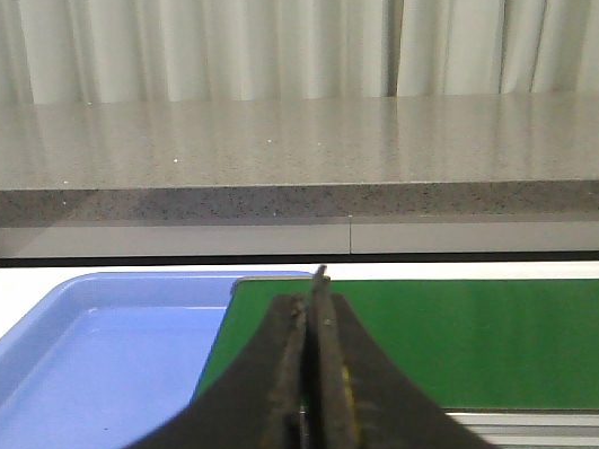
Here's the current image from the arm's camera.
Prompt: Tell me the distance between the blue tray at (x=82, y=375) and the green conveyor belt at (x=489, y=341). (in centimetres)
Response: 31.4 cm

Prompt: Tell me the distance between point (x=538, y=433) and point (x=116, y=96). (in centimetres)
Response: 111.4 cm

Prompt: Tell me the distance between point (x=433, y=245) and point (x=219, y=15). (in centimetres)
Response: 76.0 cm

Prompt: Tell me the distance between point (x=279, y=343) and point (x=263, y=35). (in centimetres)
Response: 113.5 cm

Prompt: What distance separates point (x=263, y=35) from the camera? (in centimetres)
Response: 114.9 cm

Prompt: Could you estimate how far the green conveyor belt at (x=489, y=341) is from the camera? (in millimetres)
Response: 366 mm

